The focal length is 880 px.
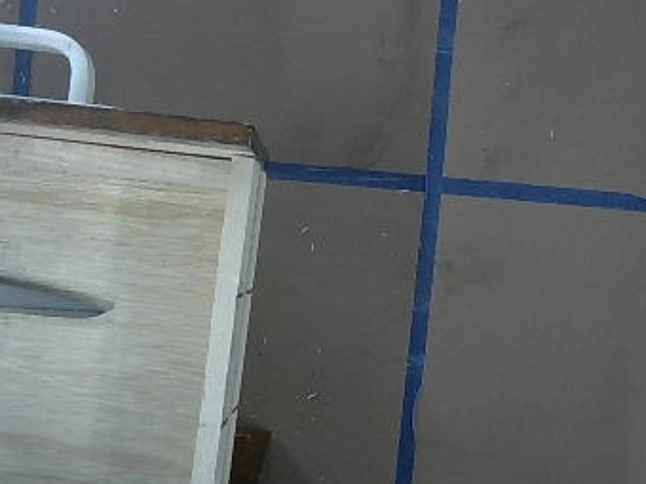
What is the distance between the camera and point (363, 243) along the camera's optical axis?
51.9 centimetres

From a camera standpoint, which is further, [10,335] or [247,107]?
[247,107]

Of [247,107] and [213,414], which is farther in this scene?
[247,107]

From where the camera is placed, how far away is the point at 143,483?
39.8 centimetres

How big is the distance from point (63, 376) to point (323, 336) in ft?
0.555

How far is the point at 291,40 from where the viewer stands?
1.682ft

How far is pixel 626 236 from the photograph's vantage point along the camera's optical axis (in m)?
0.515

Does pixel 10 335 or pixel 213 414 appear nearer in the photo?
pixel 213 414

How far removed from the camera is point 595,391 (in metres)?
0.521

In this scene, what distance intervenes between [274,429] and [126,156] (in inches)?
8.75

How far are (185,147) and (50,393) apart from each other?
136 mm

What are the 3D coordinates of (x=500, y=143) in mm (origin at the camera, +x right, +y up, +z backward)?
(104, 58, -513)

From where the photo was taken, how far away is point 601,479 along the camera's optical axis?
0.524 m

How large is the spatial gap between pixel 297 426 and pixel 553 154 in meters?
0.220

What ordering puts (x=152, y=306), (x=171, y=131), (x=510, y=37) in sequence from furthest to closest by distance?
(x=510, y=37), (x=152, y=306), (x=171, y=131)

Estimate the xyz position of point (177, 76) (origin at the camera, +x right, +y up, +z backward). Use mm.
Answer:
(-85, 97, -516)

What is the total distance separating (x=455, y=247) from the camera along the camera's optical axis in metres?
0.518

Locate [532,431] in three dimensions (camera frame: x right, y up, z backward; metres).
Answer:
(0.125, -0.113, -0.523)

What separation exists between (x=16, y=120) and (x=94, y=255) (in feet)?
0.269

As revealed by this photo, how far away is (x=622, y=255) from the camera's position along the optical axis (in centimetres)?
51.5

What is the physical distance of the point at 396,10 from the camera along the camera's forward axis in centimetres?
51.0

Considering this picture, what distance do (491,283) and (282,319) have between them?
0.125 metres

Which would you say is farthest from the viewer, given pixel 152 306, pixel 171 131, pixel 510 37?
pixel 510 37
